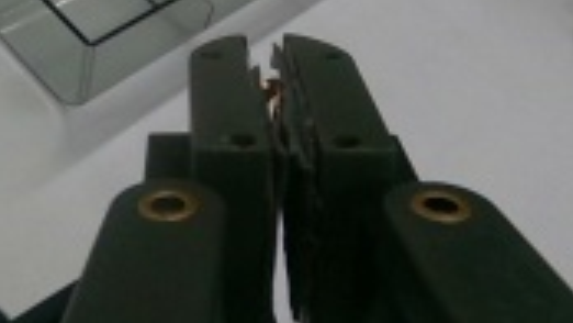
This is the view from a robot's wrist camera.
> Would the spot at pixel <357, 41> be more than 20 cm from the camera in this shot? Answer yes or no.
yes
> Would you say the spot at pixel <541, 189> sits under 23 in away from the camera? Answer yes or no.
yes
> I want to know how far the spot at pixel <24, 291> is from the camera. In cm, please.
roughly 21.3 cm
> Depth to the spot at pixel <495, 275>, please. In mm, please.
roughly 68 mm
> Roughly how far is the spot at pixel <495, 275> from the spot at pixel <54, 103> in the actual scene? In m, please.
roughly 0.212 m
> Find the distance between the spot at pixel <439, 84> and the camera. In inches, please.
roughly 12.4 in
